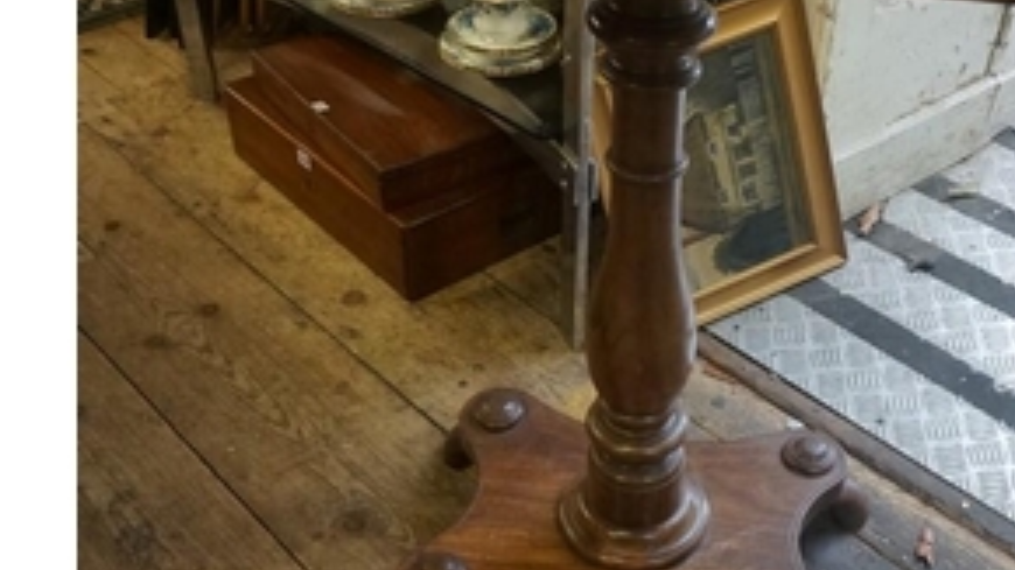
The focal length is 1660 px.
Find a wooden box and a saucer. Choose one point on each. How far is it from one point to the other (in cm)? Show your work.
Wooden box: at (400, 229), depth ≈ 211.8 cm
Saucer: at (498, 47), depth ≈ 205.8 cm
Difference in the image plane ≈ 26.0 cm
Depth difference = 211.8 - 205.8 = 6.0 cm
Straight-line distance = √(difference in the image plane² + depth difference²) = √(26.0² + 6.0²) = 26.7 cm
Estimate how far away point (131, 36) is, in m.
2.785
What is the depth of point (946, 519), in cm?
188.6
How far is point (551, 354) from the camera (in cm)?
208.8
